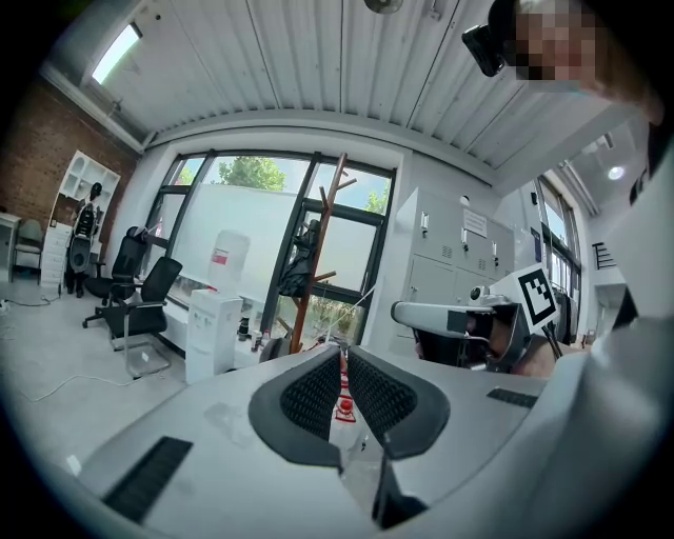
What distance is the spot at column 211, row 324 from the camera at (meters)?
0.88 m
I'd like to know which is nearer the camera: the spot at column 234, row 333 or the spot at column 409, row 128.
The spot at column 234, row 333
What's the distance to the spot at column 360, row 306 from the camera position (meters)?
1.52 m
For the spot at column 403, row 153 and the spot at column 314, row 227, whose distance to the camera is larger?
The spot at column 403, row 153
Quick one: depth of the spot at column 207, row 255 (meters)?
1.55 m
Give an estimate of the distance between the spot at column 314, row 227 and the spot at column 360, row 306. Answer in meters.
1.14 m
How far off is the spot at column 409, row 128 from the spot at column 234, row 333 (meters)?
2.56 m
